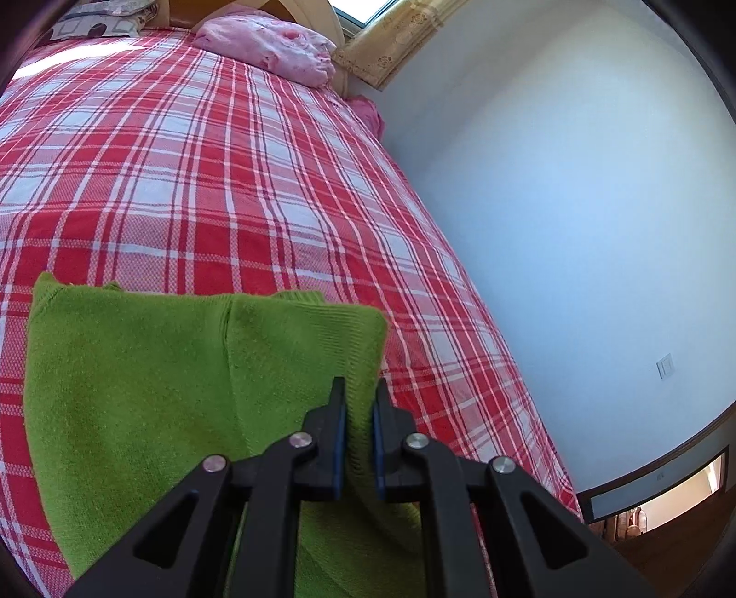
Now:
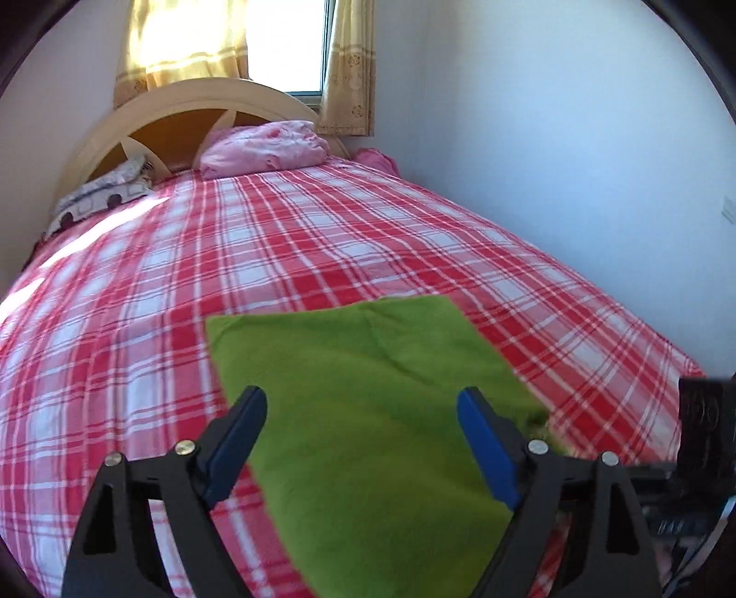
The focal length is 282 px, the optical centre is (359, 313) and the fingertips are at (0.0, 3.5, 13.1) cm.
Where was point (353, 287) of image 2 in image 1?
[270, 270]
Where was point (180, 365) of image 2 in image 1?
[15, 316]
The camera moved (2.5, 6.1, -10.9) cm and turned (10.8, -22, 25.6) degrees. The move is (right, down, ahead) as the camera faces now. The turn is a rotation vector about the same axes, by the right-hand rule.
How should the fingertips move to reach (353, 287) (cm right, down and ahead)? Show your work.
Same point in image 1: (270, 270)
Lens distortion: small
Corrected for the turn = (270, 270) rotated by (-10.8, 22, -25.6) degrees = (380, 340)
Disparity in y = 340 - 287 = 53 px
Pixels from centre = 340 - 313 = 27 px
Depth = (focal length * move down - pixels from centre * move ahead) / disparity = (282 * 6.1 - 27 * (-10.9)) / 53 = (1720.2 - (-294.3)) / 53 = 2014.5 / 53 = 38.0 cm
Right of the camera = (x - centre x) * depth / focal length = (353 - 359) * 38.0 / 282 = -0.8 cm
Down from the camera = (y - centre y) * depth / focal length = (287 - 313) * 38.0 / 282 = -3.5 cm
Offset = (right, down, depth) - fingertips = (-0.8, -3.5, 38.0) - (0.0, 3.5, 13.1) = (-0.8, -7.0, 24.9) cm
Would the fingertips close on that exact spot? no
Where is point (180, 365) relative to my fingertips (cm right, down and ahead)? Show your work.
Same point in image 1: (15, 316)
Lens distortion: too large to triangulate
Depth: about 25.1 cm
Right of the camera: about -18.9 cm
Down from the camera: about 5.5 cm
Offset = (right, down, depth) - fingertips = (-18.9, 5.5, 25.1) - (0.0, 3.5, 13.1) = (-18.9, 2.0, 12.0) cm
Would the fingertips close on that exact spot? no
